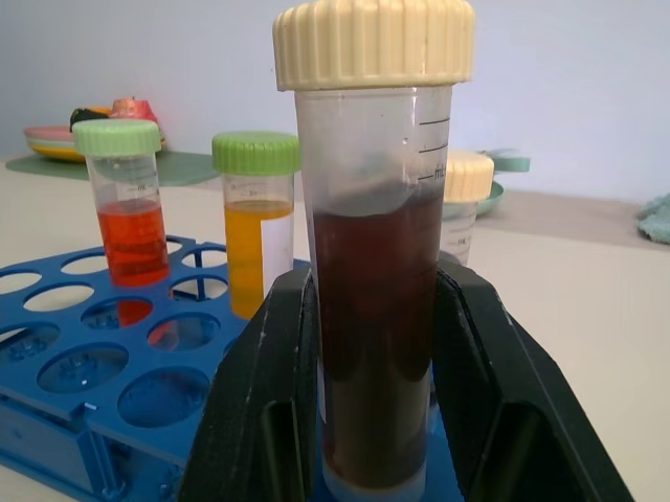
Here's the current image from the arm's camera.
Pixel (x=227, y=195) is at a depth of 6.5 in.
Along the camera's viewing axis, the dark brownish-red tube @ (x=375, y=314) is 3.1 in out.
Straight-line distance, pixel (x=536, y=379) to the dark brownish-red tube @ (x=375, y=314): 1.1 in.
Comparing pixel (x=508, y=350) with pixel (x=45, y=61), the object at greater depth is pixel (x=45, y=61).
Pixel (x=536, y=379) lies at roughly 2.4 in from the camera.
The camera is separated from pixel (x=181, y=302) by 7.4 in.
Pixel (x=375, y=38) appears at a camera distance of 2.5 in.
